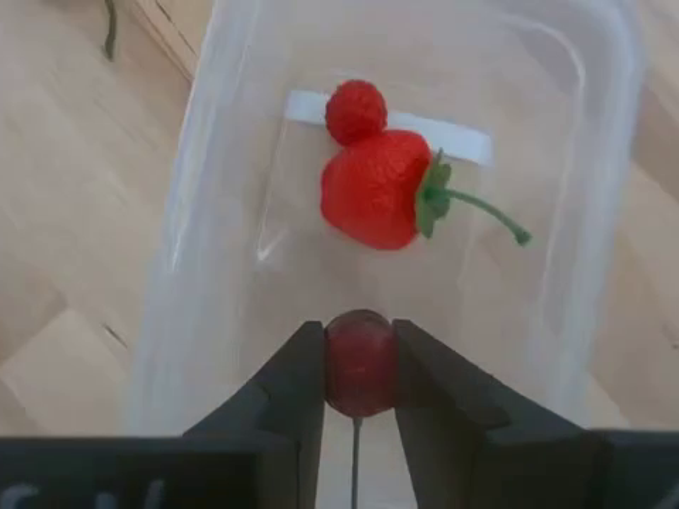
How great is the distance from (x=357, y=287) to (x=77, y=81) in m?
0.139

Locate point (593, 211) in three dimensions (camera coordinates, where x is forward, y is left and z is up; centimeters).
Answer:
(18.9, -10.2, 1.7)

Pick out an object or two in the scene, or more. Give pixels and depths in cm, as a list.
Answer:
- red strawberry [382,187]: 14.9 cm
- smaller red berry [354,109]: 16.0 cm
- small dark-red berry [360,362]: 9.7 cm

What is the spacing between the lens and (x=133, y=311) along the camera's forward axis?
17.8 centimetres

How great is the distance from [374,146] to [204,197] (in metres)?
0.072

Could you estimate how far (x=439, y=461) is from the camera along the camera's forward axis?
0.074m

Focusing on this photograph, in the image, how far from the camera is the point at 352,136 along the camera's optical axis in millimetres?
164

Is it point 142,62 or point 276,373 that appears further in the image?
point 142,62

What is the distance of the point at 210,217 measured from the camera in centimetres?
18.0

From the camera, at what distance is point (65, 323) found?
176mm

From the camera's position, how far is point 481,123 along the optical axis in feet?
0.614

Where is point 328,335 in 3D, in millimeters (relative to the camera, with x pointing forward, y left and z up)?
(102, 2, -18)

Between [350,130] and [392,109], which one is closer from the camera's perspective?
[350,130]

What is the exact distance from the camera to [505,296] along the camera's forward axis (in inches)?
7.35

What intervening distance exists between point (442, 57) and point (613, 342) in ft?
0.439

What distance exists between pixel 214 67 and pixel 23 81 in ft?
0.252

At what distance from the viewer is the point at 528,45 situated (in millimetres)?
189

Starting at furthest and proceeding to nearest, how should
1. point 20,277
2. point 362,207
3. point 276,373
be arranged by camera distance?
point 20,277 → point 362,207 → point 276,373
